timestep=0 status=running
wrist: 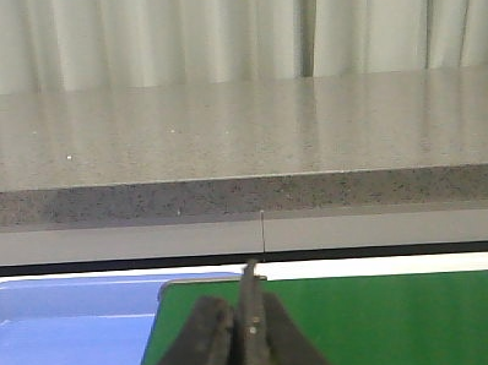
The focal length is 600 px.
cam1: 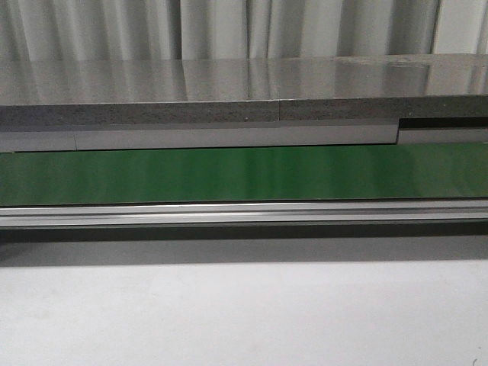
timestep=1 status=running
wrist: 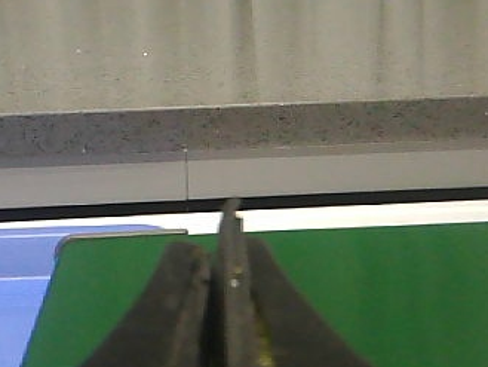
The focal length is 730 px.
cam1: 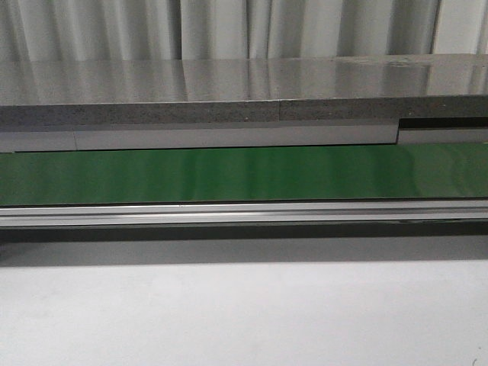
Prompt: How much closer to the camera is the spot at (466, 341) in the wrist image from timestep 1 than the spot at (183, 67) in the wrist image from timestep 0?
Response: 0.816 m

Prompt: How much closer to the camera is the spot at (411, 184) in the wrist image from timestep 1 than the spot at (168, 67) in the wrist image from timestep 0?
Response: 0.522 m

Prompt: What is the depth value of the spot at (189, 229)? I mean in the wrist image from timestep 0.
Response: 0.625 m

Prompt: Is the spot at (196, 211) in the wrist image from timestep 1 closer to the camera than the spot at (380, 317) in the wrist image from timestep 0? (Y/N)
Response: N

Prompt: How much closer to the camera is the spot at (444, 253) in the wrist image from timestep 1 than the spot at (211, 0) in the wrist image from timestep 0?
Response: 0.685 m

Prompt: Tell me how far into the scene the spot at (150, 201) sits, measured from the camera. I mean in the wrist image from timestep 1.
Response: 0.635 m

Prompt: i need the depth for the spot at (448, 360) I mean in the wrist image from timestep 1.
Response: 0.339 m

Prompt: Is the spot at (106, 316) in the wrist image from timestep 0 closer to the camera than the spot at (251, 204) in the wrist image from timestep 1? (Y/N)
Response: Y

